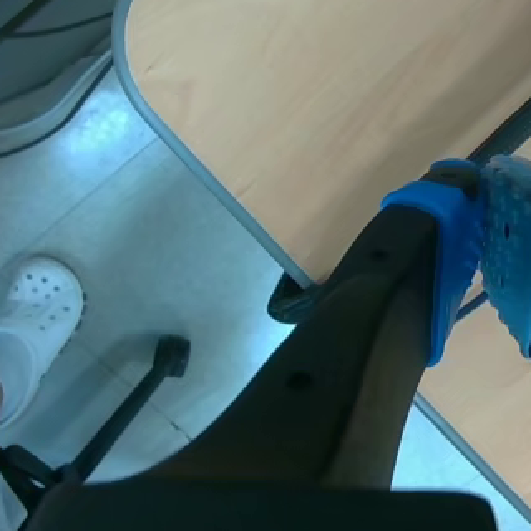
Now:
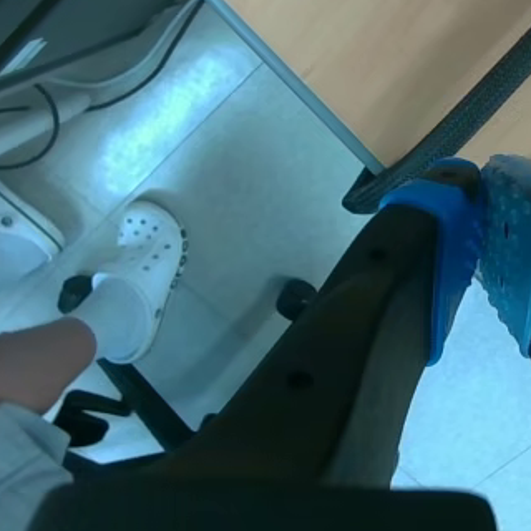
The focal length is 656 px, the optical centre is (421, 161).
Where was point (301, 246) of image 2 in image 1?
[209, 305]
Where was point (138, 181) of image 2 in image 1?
[35, 235]
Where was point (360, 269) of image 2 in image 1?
on the gripper
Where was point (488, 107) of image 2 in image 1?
hidden
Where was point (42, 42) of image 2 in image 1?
out of view
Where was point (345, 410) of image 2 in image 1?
on the gripper
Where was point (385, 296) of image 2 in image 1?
on the gripper
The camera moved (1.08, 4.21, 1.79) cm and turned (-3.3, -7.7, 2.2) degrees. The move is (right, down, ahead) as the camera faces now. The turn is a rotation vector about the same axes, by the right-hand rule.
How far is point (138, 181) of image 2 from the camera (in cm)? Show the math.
Same point in image 1: (35, 235)
Lens distortion: small
With the camera's turn undone = (35, 235) rotated by (3.3, 7.7, -2.2) degrees = (149, 205)
Parallax in y = 205 - 181 = 24 px
Pixels from centre = 205 - 161 = 44 px
Depth = (focal length × move down - pixels from centre × move ahead) / parallax = (656 × 4.21 - 44 × 1.79) / 24 = (2761.76 - 78.76) / 24 = 2683 / 24 = 111.8 cm
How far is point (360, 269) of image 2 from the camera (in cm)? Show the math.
Same point in image 1: it moves with the camera, so can't triangulate
Estimated depth ≈ 9.1 cm
